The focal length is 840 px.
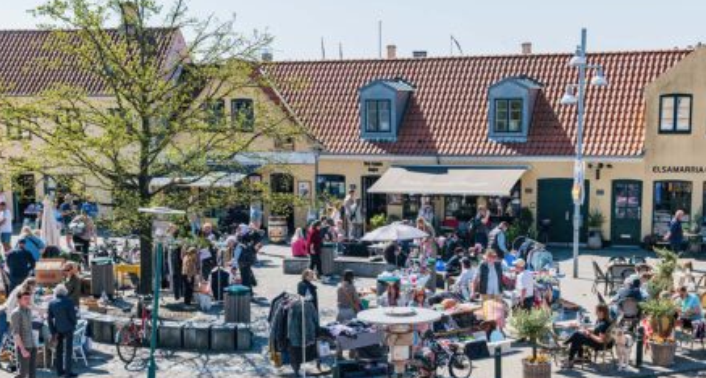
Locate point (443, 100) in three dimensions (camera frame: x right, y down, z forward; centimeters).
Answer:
(319, -310, 2933)

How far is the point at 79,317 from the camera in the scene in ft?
53.7

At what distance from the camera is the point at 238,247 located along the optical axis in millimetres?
19102

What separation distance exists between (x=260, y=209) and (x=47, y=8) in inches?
531

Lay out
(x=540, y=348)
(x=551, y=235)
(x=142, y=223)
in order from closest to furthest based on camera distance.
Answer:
(x=540, y=348), (x=142, y=223), (x=551, y=235)

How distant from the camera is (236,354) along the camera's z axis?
15695 millimetres

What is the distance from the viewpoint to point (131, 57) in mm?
18102

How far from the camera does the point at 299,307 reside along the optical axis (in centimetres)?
1408

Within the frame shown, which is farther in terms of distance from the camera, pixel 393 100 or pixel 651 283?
pixel 393 100

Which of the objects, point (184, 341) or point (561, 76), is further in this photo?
point (561, 76)

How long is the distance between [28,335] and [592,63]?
20.9 meters

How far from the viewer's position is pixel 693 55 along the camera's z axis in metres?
25.0

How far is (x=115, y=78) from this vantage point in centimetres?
1747

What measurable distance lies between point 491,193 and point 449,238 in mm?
2251

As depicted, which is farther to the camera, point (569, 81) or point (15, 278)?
point (569, 81)

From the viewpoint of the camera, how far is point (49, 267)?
1972 cm

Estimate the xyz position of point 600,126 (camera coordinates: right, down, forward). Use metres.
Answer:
(7.96, -2.00, 26.59)

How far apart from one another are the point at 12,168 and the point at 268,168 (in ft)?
39.9

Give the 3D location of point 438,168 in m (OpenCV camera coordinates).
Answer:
(2.86, -0.67, 27.86)

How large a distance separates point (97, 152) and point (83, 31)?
2502 mm

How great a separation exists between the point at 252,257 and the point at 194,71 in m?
4.63

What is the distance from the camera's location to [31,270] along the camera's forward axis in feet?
64.9

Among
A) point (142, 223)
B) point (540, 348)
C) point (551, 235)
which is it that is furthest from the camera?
point (551, 235)
